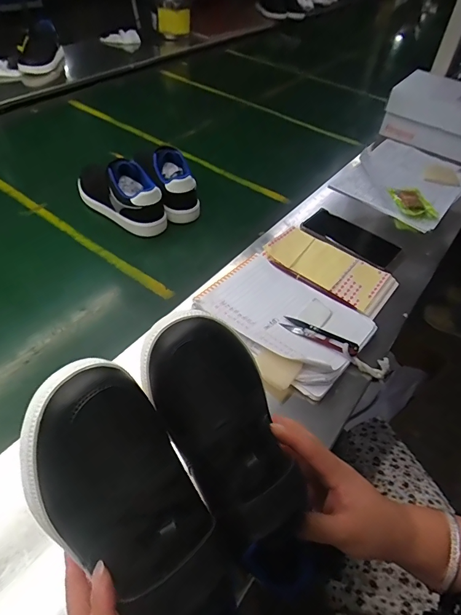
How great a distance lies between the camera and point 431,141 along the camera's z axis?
0.863 metres

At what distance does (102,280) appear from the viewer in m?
0.602

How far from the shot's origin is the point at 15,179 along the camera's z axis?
46.00 inches

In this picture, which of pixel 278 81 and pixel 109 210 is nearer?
pixel 109 210

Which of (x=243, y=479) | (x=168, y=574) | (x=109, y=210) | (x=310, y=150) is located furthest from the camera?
(x=310, y=150)

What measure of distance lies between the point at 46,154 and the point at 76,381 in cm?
106.6

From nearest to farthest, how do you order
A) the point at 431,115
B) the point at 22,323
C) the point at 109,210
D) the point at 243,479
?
the point at 243,479 < the point at 22,323 < the point at 109,210 < the point at 431,115

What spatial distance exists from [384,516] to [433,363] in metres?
1.120

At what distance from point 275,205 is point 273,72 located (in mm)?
614

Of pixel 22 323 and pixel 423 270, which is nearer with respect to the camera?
pixel 22 323

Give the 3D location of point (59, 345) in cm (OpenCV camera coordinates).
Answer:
(-22.9, 5.1, 52.0)

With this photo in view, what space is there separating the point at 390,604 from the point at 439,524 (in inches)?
6.92

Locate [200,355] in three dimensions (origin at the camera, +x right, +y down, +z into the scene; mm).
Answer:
(-20, 32, 263)

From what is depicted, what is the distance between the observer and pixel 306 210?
715mm

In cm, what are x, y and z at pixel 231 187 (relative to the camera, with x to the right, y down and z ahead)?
(0.2, -24.8, 80.3)

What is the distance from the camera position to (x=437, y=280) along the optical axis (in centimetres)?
148.1

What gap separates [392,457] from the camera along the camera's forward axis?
0.567 meters

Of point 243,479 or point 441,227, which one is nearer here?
point 243,479

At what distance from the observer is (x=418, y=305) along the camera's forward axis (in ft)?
4.943

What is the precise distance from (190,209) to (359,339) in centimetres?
38.6

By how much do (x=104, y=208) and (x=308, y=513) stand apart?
59.0 cm

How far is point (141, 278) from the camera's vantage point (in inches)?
23.89

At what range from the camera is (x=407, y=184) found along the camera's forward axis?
2.682ft
